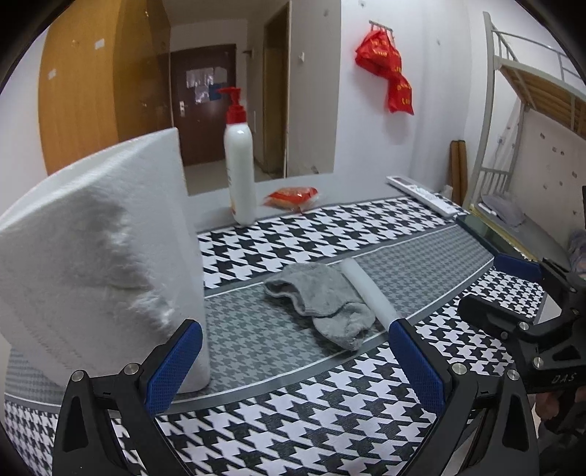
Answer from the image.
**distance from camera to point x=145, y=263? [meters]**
Around 0.080 m

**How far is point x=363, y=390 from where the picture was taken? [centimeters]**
Around 14.5 cm

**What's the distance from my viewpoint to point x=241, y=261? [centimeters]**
Around 26.4 cm

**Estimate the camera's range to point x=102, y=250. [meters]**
Around 0.058 m

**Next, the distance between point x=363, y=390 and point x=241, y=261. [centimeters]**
Around 19.2 cm

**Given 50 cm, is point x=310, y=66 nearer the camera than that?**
Nope

